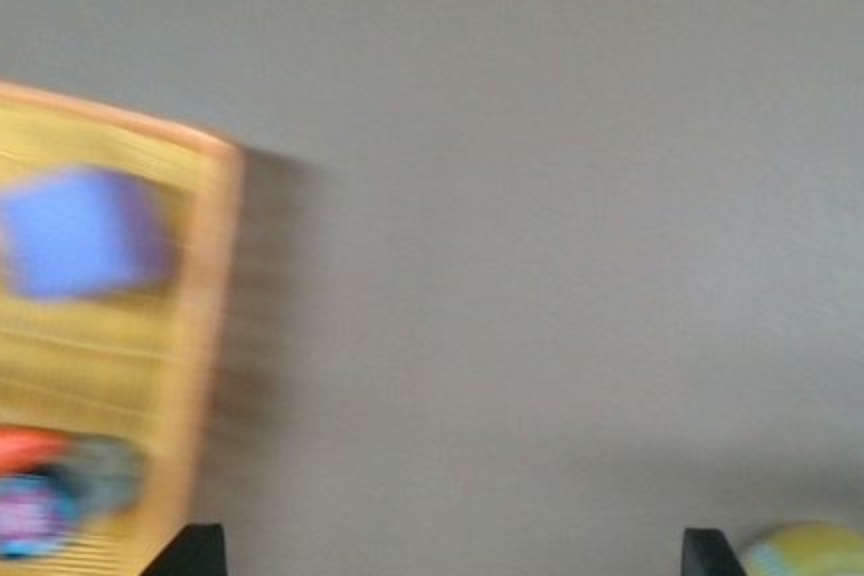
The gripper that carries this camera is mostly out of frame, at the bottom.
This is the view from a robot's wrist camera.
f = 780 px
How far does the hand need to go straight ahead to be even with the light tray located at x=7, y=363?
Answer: Approximately 30.8cm.
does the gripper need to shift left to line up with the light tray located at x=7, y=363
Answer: yep
